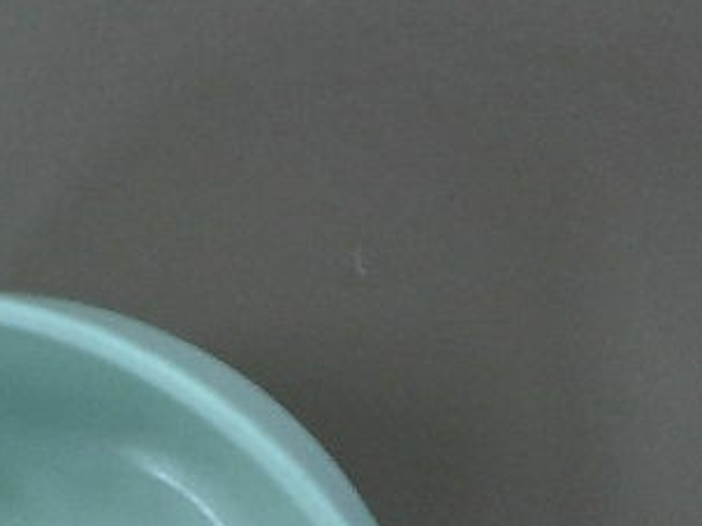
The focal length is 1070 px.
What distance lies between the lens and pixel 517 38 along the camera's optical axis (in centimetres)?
17.6

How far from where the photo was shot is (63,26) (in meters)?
0.186

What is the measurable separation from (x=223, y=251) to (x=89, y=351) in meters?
0.029

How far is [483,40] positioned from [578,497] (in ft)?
0.262

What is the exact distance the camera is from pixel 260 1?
0.181 meters

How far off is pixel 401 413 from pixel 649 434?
0.042 m

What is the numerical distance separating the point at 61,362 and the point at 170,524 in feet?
0.111

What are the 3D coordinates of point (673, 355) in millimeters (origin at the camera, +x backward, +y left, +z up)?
(-182, -54, -15)

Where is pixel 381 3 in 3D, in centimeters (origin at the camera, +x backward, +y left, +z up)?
(-17.8, -0.5, 4.4)

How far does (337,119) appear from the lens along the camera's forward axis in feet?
0.598

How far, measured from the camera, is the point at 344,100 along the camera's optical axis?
182 millimetres

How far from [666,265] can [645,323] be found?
0.034 feet

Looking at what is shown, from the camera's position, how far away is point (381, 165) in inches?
7.19

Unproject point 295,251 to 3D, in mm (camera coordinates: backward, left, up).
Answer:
(-187, 10, 2)

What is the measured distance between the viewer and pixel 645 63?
17.4cm

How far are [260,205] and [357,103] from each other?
0.081 feet

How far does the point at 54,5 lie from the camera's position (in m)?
0.186

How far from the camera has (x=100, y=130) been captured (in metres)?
0.188
